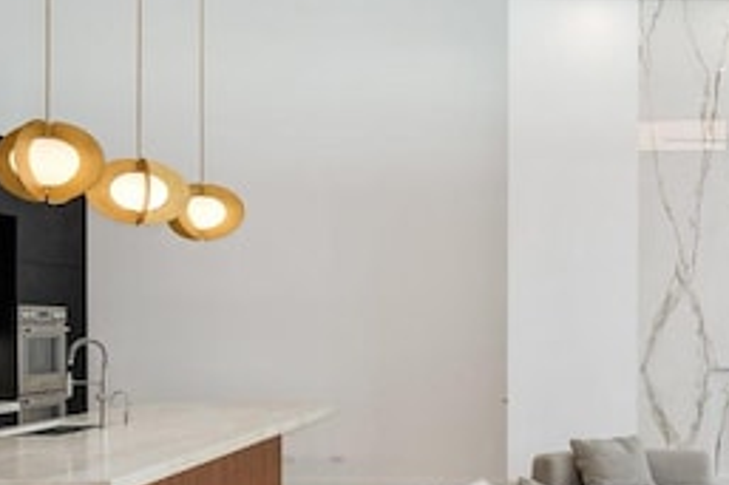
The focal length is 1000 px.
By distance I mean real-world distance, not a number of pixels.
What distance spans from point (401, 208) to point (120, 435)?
3709mm

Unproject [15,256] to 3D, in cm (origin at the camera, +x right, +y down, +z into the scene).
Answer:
(-247, 13, 771)

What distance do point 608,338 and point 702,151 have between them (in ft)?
4.97

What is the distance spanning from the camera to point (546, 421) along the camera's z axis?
6.93m

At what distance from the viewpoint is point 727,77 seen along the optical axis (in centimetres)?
701

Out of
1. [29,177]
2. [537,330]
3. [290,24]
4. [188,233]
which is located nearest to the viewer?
[29,177]

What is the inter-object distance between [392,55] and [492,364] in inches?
105

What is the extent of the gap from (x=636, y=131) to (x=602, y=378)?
1.79 m

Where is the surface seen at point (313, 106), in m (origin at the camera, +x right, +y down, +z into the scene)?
(-0.38, -1.09, 8.48)

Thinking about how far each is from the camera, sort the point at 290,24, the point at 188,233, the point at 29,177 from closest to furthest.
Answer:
the point at 29,177 < the point at 188,233 < the point at 290,24

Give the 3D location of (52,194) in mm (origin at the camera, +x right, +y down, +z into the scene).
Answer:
(-1274, -184, 4463)

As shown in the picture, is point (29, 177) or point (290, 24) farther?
point (290, 24)

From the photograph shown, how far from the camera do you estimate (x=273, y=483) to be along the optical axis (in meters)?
6.81

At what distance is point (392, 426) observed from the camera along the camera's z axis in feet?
26.6

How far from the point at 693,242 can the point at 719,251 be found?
0.19 metres

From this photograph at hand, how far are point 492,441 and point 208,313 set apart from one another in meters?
2.56

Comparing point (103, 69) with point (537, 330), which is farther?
point (103, 69)

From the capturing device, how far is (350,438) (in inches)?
321

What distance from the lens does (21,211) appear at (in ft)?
25.5

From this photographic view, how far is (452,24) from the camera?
831 cm

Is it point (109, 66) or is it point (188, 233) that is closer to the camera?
point (188, 233)

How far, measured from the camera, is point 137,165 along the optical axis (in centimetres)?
511

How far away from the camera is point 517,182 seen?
7.11 metres
